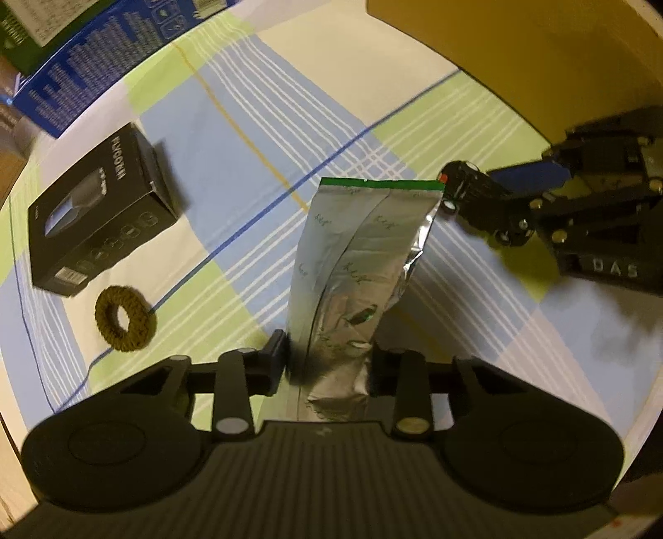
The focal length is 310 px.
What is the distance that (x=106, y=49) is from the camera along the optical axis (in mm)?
208

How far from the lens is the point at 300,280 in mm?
142

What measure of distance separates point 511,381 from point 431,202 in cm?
8.5

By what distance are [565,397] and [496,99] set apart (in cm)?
25.2

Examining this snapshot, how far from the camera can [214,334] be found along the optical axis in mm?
186

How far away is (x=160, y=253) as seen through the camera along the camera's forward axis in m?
0.200

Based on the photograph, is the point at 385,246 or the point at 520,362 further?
the point at 520,362

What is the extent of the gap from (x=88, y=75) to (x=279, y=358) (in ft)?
1.170

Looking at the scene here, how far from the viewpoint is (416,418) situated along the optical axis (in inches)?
2.46

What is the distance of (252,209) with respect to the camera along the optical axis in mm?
204

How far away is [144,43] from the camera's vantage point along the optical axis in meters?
0.239

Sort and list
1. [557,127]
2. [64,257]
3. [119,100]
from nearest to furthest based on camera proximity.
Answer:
1. [64,257]
2. [557,127]
3. [119,100]

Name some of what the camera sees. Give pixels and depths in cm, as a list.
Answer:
- foil pouch [356,249]: 12.9 cm

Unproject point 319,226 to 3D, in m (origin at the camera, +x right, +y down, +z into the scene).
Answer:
(-0.003, -0.019, 0.155)

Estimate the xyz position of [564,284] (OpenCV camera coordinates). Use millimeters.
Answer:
(175, 15, 176)

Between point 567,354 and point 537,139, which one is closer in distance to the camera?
point 567,354

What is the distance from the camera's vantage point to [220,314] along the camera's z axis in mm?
188

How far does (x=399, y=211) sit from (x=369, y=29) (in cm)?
24.3
